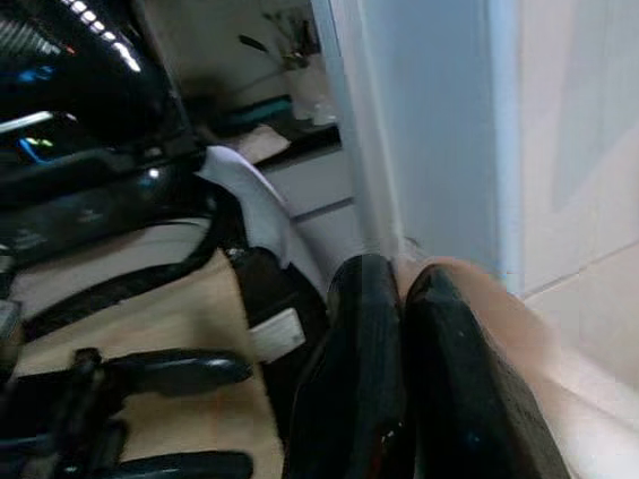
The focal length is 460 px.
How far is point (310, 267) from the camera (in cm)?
51.1
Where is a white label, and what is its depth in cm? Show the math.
Pixel: (277, 335)
Edges: (255, 348), (300, 323)
Span in pixels = √((300 − 255)² + (348 − 323)²) = 51 px
Actual span ≈ 5.3 cm
Depth = focal length × actual span ÷ span in pixels = 460 × 5.3 ÷ 51 = 47.8 cm
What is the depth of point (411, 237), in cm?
36.7
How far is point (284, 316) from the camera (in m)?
0.48
